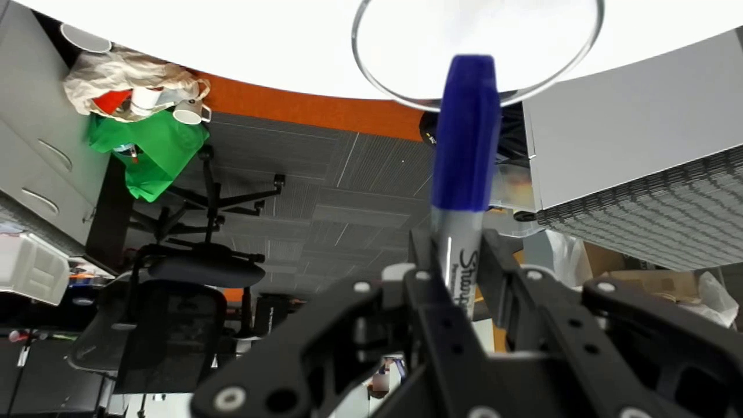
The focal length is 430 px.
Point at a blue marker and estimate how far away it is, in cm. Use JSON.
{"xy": [468, 129], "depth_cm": 13.1}
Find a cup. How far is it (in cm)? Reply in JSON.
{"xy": [145, 94], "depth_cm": 136.0}
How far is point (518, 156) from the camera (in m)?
1.583
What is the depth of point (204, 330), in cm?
276.6
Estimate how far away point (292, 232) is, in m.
3.349
